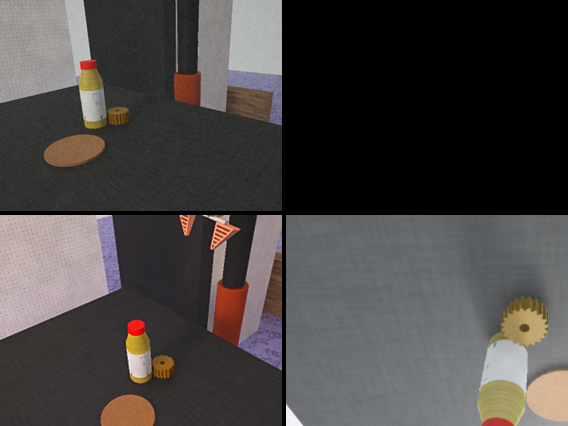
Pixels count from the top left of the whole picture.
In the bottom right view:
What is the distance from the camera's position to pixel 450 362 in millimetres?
395

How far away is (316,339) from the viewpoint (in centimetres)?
42.9

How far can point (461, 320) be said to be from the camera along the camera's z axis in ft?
1.166

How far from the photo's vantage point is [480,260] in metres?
0.310

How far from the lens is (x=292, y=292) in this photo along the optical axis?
1.295 feet
